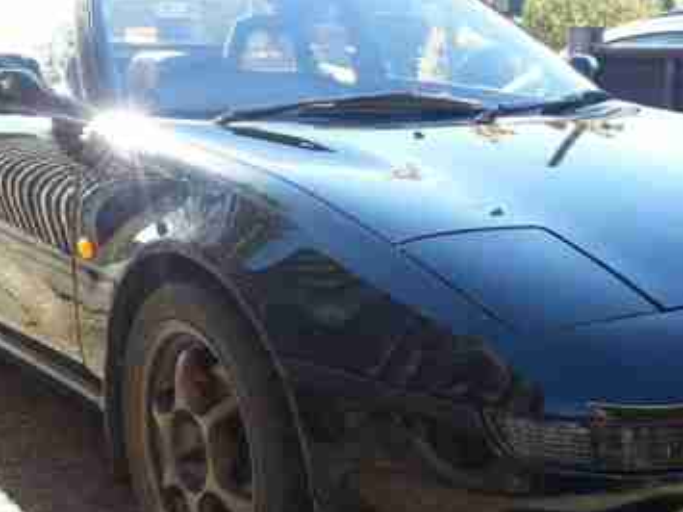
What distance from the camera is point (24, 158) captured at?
319cm

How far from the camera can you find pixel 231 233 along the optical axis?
2.37 metres

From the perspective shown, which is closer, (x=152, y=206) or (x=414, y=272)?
(x=414, y=272)

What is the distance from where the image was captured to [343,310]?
2.13 metres

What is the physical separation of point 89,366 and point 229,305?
0.73 meters

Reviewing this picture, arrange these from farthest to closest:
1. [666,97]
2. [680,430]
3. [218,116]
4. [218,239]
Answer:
1. [666,97]
2. [218,116]
3. [218,239]
4. [680,430]

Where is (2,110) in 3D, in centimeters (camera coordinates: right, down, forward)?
(-90, -39, 329)

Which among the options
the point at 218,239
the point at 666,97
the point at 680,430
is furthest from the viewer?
the point at 666,97

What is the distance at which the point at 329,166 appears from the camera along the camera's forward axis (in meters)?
2.47

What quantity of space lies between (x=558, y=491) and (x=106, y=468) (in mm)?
1958

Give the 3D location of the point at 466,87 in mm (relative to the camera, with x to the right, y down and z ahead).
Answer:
(352, -473, 3299)

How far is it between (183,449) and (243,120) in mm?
791

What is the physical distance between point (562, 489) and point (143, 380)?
3.90 ft

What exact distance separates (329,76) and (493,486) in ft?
5.13

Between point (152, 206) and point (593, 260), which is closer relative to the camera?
point (593, 260)

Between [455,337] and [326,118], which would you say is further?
[326,118]

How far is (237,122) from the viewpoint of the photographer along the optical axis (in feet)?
9.30

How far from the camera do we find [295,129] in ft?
9.07

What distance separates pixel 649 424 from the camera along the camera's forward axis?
72.2 inches

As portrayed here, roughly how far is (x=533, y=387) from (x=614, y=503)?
0.23 metres

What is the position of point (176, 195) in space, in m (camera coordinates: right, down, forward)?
(-0.35, -0.13, 2.56)

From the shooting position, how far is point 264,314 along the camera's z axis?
226 cm

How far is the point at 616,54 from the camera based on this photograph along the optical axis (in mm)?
5824
